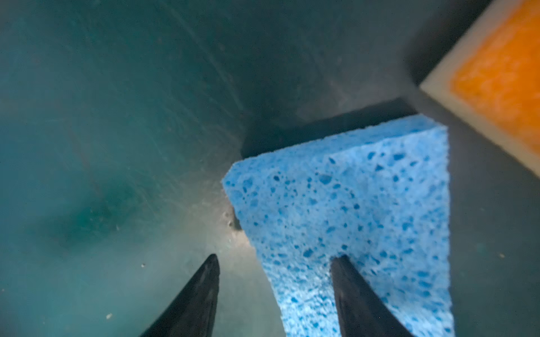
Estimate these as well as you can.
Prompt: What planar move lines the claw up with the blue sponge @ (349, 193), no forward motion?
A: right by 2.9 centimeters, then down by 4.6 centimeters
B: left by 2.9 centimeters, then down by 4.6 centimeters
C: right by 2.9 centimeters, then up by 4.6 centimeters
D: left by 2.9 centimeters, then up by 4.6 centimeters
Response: C

